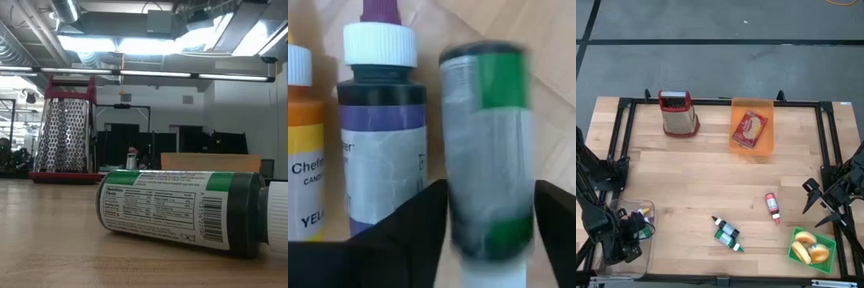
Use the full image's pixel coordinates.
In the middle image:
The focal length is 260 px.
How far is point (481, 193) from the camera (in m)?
0.087
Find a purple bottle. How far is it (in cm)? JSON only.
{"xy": [381, 137], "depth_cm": 9.3}
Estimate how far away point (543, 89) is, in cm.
14.7
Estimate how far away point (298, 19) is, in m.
0.111
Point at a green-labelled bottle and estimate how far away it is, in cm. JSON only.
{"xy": [483, 144], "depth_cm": 8.6}
